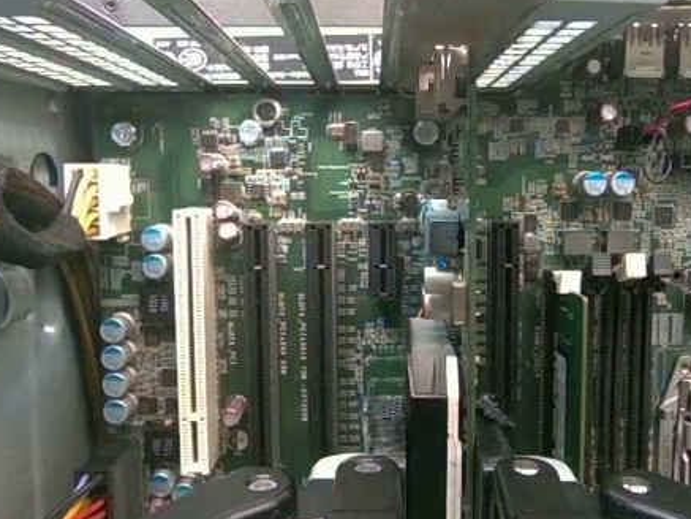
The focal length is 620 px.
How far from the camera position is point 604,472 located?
0.214 meters

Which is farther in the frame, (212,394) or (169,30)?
(212,394)

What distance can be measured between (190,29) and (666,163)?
0.528 ft

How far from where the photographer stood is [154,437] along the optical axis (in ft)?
0.722

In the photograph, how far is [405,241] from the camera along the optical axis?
21.1 centimetres

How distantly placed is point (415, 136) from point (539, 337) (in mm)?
81

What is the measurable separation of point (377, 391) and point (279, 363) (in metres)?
0.035

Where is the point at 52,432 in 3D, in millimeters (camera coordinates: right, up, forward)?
(-89, -53, 203)

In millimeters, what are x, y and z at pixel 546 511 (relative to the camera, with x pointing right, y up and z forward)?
(30, -38, 92)

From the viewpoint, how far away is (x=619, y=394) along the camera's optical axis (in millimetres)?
211

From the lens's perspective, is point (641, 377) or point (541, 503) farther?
point (641, 377)

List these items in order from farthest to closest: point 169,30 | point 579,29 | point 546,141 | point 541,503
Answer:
point 546,141
point 169,30
point 579,29
point 541,503

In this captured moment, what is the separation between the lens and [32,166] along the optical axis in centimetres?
19.0

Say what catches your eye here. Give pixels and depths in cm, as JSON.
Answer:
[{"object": "gpu", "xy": [430, 448], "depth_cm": 12.8}]

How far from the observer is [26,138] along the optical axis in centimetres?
18.7

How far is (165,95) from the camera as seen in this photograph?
0.209 metres

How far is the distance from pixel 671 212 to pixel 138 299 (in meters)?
0.184

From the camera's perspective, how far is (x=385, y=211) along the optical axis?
0.210m
